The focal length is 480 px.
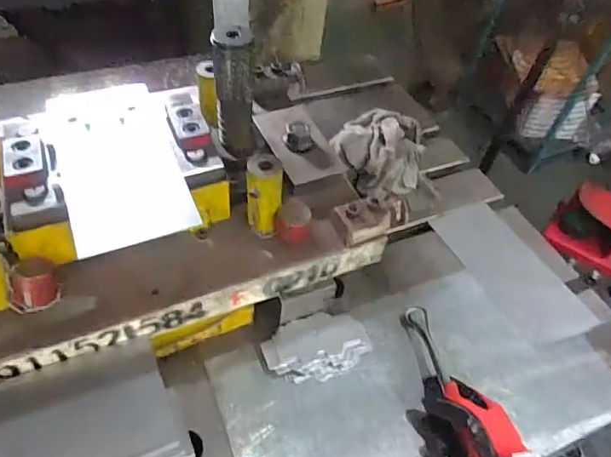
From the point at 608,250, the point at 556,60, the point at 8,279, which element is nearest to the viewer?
the point at 8,279

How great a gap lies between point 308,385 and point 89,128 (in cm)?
41.4

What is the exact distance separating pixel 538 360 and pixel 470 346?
3.50 inches

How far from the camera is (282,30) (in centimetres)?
102.2

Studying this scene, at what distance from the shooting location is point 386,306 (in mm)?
701

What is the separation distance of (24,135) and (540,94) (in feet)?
7.384

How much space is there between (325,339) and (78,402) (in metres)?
0.294

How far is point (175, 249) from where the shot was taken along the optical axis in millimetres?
578

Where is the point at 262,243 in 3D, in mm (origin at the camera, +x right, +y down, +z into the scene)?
(-52, 18, 584)

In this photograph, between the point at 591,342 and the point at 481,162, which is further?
the point at 481,162

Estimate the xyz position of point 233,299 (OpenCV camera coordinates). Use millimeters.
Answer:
(-85, 82, 565)

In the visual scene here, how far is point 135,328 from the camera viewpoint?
0.519m

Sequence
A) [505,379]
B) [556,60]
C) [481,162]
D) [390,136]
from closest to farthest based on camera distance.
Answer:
[505,379], [390,136], [481,162], [556,60]

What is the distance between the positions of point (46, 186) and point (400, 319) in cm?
47.5

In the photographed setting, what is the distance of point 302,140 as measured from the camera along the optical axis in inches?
26.36

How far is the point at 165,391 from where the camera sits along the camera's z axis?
577 mm

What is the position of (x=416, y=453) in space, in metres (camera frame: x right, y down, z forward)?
(0.129, 0.262, 0.572)

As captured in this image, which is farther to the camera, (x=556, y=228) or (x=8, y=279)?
(x=556, y=228)

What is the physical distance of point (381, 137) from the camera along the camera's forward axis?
32.89 inches

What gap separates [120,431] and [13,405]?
114 millimetres

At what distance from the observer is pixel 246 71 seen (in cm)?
53.1

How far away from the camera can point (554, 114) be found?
7.485 feet

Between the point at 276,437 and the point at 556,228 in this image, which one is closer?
the point at 276,437
